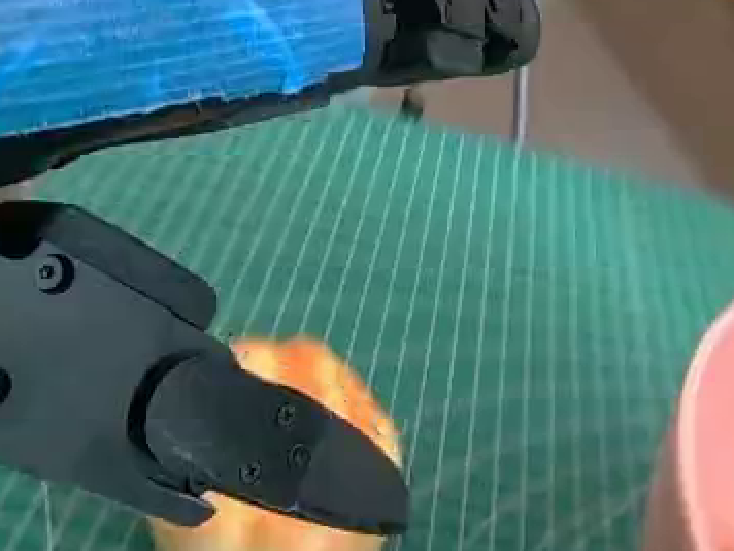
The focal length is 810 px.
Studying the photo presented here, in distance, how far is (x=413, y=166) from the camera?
1.307ft

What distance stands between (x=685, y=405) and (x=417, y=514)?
0.356ft

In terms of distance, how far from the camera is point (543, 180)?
0.413m

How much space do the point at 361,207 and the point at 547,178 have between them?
10.9 cm

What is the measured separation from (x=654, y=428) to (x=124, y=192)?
0.764 feet

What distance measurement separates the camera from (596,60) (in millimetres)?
2046

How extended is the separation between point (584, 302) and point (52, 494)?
8.79 inches

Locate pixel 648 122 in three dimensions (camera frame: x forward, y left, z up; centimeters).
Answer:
(186.1, -65.8, 35.7)

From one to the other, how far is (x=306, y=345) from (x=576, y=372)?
0.128 m

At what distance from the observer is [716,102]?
198.5cm

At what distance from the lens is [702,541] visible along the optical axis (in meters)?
0.156

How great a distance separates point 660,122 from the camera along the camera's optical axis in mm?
1871

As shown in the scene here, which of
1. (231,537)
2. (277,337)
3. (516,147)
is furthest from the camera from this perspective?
(516,147)

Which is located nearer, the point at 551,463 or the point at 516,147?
the point at 551,463

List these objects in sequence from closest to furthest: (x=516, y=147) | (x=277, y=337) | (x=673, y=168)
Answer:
(x=277, y=337), (x=516, y=147), (x=673, y=168)

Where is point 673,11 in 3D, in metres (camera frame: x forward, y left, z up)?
(2.353, -0.914, 0.788)

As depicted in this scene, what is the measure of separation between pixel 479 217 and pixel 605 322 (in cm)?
7.6

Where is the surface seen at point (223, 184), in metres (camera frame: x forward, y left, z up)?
(0.359, 0.064, 0.041)

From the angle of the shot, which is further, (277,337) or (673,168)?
(673,168)

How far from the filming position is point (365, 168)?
1.280 feet

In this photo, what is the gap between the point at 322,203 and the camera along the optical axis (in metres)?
0.364

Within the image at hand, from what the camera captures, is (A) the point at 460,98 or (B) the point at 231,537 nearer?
(B) the point at 231,537

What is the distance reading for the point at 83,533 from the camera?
0.776ft
